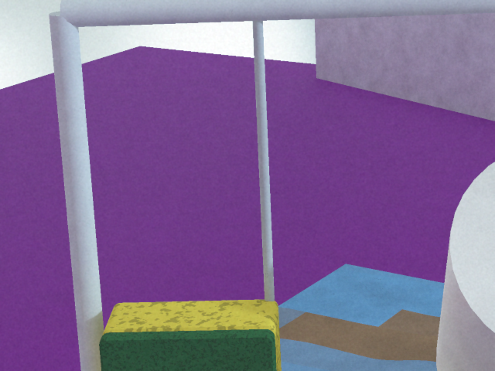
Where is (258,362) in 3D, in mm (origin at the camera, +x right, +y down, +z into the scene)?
(4, 64, 489)

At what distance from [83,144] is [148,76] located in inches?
218.14

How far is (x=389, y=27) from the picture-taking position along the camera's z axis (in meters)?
5.398

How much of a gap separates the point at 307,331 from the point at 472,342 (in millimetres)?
589

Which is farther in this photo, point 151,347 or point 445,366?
point 445,366

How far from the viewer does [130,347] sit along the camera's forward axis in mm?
491

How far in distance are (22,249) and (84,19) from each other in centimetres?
352.3

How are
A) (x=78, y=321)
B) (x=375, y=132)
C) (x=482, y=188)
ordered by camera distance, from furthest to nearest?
1. (x=375, y=132)
2. (x=78, y=321)
3. (x=482, y=188)

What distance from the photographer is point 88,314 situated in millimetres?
518

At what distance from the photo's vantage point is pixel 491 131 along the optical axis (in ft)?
16.147

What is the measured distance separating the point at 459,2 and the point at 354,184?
3.929 meters

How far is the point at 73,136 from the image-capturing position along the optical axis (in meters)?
0.496

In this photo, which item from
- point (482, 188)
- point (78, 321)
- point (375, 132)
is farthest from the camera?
point (375, 132)

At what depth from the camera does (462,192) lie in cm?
425.9

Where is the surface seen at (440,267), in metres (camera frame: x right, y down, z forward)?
(0.522, 0.221, 3.663)

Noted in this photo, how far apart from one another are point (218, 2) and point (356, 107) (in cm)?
488.5

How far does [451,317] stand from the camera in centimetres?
49.6

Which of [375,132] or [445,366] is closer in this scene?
[445,366]

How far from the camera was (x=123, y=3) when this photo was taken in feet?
1.579

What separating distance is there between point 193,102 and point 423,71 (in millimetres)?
943

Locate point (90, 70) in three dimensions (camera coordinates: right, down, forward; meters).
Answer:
(-0.719, -0.525, 6.180)

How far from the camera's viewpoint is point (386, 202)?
13.776 feet

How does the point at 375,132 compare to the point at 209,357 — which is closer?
the point at 209,357
